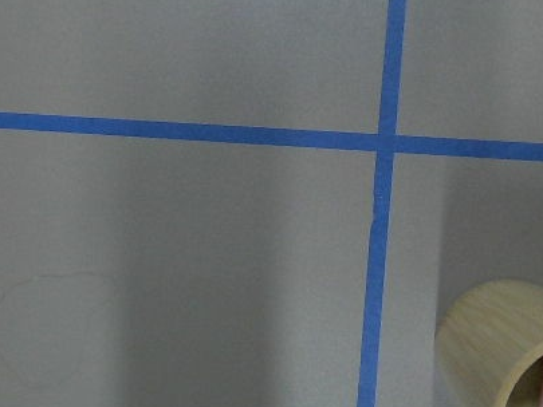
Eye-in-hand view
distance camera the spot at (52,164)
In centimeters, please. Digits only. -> 37
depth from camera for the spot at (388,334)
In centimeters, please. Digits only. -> 35
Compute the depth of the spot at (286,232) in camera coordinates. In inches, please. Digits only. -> 14
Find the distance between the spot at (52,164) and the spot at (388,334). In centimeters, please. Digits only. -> 22
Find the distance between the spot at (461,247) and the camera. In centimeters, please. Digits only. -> 35
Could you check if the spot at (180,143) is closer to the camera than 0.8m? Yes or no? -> yes
